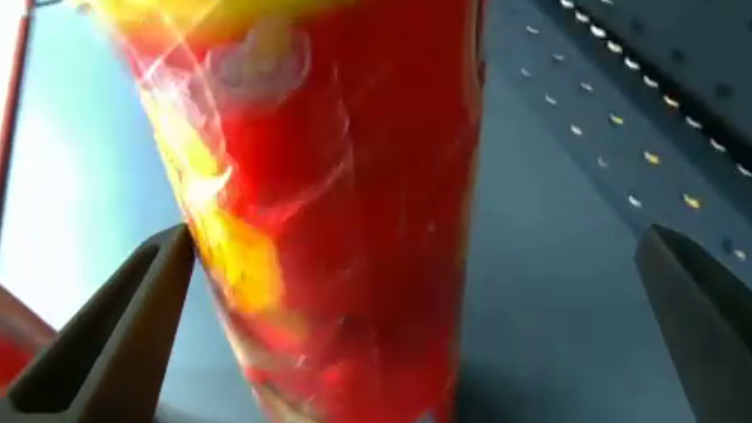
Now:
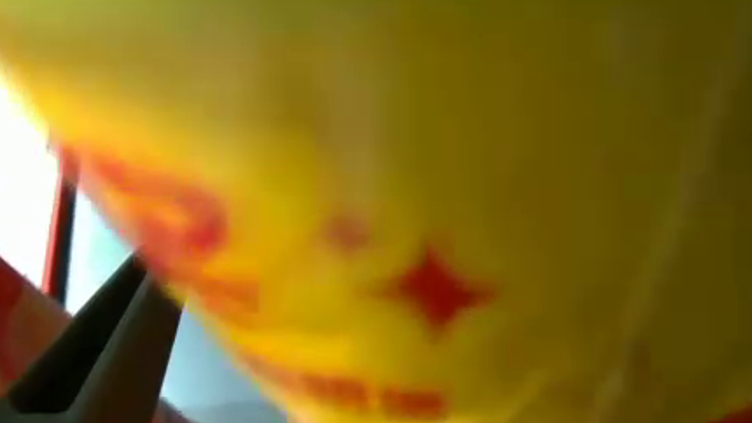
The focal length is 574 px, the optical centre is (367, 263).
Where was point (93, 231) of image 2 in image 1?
[23, 223]
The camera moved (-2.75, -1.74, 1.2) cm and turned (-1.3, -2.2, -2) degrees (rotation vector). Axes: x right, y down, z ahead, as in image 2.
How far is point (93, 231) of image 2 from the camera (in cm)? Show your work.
Match in image 1: (23, 223)
Lens distortion: small
With the camera's turn undone = (23, 223) rotated by (1.3, 2.2, 2) degrees = (53, 200)
Disparity in x = 53 - 93 = -40 px
Pixels from centre = 53 - 367 = -314 px
Depth = (focal length * move right - pixels from centre * move ahead) / disparity = (574 * (-2.75) - (-314) * 1.2) / (-40) = (-1578.5 - (-376.8)) / (-40) = -1201.7 / (-40) = 30.0 cm
